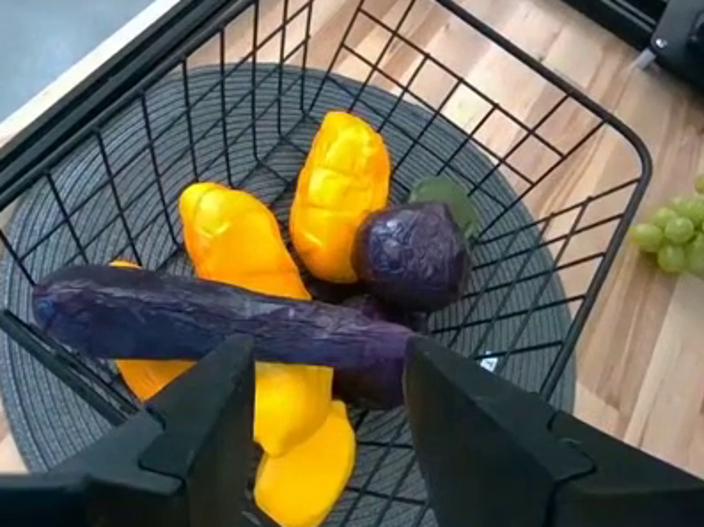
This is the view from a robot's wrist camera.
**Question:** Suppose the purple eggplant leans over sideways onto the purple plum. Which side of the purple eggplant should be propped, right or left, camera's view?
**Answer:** right

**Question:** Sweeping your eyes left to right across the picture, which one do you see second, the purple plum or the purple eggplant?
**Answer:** the purple plum

